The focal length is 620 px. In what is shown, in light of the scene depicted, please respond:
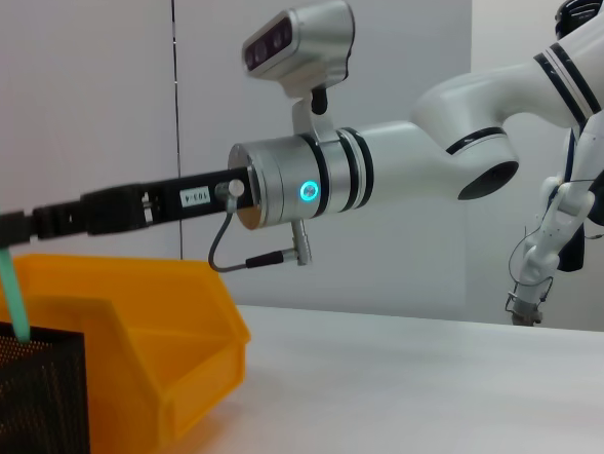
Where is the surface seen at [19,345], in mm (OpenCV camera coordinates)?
(-168, 71, 376)

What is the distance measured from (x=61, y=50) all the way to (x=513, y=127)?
2085 millimetres

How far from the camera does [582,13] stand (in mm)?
2025

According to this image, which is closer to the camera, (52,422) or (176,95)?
(52,422)

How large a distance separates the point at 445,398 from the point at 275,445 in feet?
0.549

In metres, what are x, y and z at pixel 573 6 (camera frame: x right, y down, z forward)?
(0.883, -0.716, 2.048)

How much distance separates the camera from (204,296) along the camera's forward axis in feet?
1.691

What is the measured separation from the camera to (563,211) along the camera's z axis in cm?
180.5

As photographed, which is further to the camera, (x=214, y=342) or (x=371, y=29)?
(x=371, y=29)

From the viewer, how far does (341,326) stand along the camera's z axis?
0.770 metres

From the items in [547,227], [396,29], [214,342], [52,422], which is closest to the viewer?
[52,422]

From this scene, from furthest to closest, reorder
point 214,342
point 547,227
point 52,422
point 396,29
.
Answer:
point 547,227
point 396,29
point 214,342
point 52,422

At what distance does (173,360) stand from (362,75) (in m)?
0.462

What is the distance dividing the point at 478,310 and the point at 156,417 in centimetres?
248.5

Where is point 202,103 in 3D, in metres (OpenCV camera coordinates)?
(-0.139, -0.173, 0.876)

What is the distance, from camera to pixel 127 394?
15.74 inches

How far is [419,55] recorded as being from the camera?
0.788m

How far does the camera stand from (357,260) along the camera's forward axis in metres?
0.837

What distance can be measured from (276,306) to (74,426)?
1.735 ft

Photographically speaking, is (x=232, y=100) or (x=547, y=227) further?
(x=547, y=227)

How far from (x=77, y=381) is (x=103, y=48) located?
1.924ft

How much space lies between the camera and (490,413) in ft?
1.690

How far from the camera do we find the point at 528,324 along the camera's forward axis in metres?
1.952
